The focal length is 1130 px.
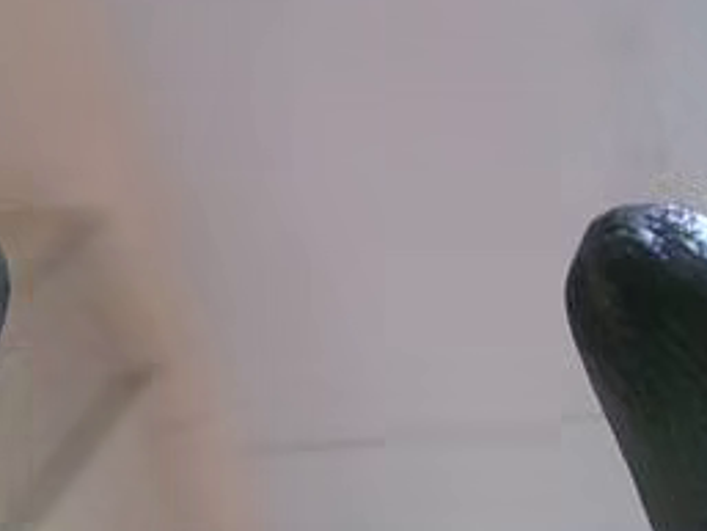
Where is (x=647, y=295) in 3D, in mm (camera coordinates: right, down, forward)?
(23, 2, 92)

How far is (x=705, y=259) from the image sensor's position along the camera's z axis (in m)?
0.09

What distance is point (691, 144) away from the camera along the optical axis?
0.46 metres

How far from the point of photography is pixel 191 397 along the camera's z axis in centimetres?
49.8

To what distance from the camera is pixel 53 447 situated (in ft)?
1.31

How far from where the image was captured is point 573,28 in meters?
0.45

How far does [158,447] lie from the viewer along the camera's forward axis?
467 millimetres

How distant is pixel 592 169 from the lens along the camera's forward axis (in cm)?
47.3

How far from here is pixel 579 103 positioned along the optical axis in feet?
1.52

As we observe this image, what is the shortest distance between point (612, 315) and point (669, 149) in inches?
15.06

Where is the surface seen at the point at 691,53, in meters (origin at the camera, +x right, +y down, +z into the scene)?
(0.130, -0.083, 0.444)

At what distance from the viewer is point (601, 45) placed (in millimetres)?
452

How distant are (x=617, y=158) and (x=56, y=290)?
0.23 metres

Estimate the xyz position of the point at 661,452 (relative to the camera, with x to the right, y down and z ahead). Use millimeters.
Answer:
(24, 14, 92)
